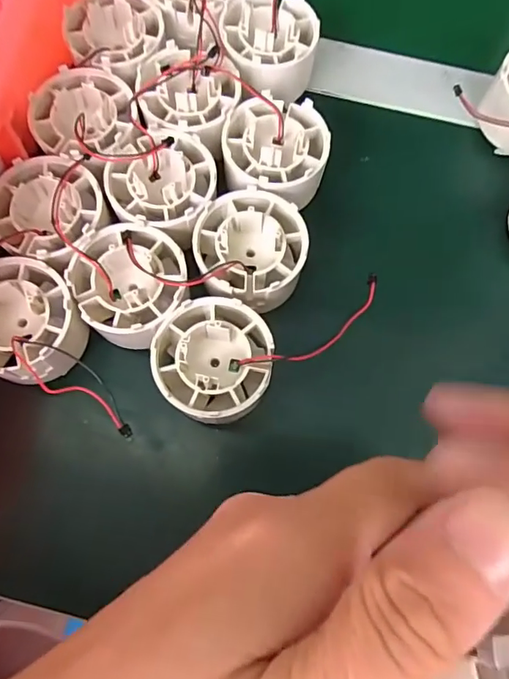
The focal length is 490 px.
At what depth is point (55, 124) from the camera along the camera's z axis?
24.1 centimetres

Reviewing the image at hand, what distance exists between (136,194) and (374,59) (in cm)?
18.0

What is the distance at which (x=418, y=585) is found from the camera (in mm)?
78

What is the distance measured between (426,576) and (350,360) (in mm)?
225

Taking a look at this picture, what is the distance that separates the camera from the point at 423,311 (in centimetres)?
30.7

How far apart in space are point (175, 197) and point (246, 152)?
0.137 feet

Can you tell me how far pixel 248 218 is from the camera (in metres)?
0.234

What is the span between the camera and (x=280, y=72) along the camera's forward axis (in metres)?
0.257

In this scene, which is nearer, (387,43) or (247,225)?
(247,225)

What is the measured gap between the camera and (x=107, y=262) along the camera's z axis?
226mm

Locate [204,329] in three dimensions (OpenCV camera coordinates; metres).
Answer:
(-0.022, -0.004, 0.217)

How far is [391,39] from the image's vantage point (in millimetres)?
715

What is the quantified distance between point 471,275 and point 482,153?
0.231 feet

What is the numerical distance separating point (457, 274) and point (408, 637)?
0.866 feet

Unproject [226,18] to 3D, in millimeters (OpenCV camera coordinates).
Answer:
(-15, -169, 260)

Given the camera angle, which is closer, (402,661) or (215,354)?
(402,661)

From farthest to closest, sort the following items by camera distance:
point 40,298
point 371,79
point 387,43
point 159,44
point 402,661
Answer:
point 387,43 → point 371,79 → point 159,44 → point 40,298 → point 402,661

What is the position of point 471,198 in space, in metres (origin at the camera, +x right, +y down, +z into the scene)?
(0.130, -0.084, 0.295)

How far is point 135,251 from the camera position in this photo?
223 mm

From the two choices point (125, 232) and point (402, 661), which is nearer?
point (402, 661)

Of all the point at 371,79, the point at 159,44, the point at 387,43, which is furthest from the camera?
the point at 387,43

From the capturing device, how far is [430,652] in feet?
0.247
